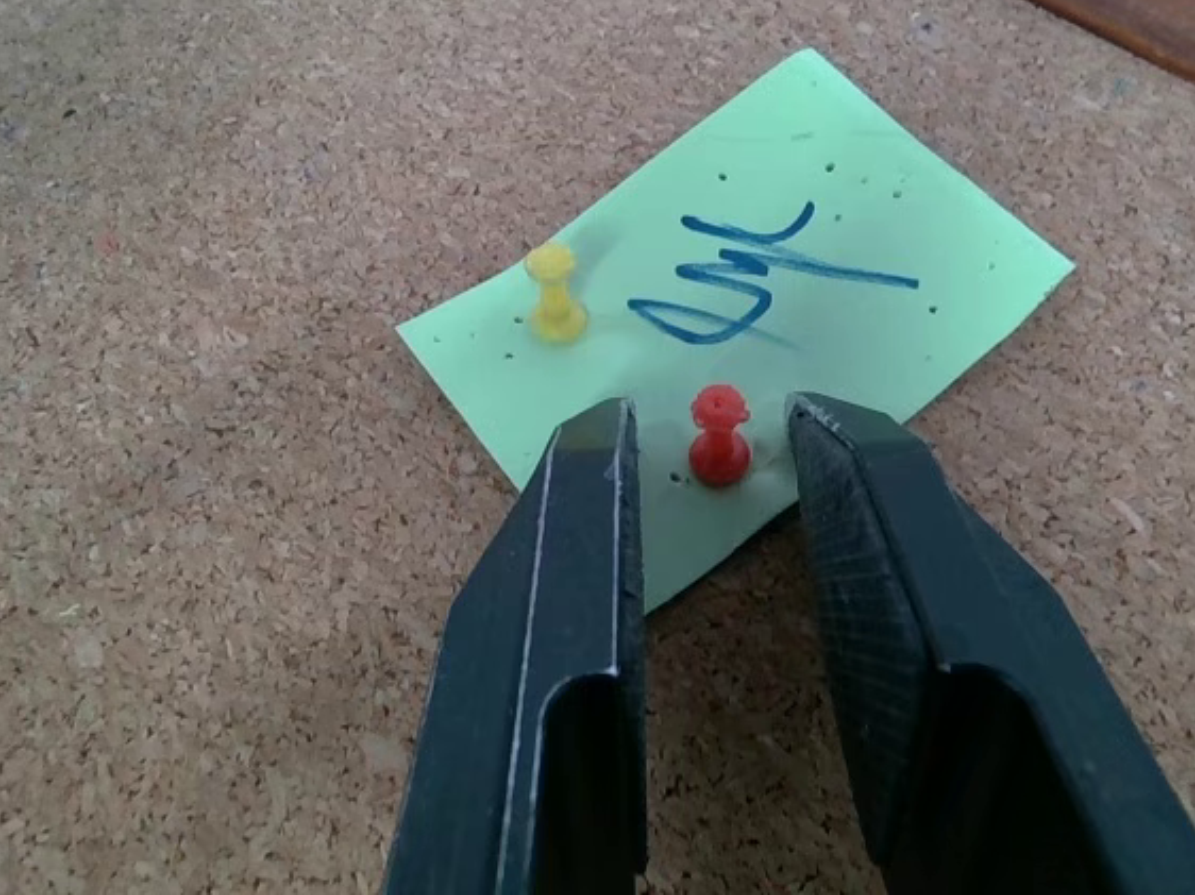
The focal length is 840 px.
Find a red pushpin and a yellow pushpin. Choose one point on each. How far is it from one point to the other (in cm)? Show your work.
Red pushpin: at (719, 453), depth ≈ 10.1 cm
Yellow pushpin: at (560, 319), depth ≈ 11.4 cm
Difference in the image plane ≈ 2.6 cm
Depth difference = 11.4 − 10.1 = 1.3 cm
Distance = √(difference in the image plane² + depth difference²) = √(2.6² + 1.3²) = 2.9 cm
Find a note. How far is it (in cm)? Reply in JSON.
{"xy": [796, 247], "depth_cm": 11.9}
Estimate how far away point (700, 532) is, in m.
0.099
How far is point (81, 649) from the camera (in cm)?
9.7
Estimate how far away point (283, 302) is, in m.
0.120
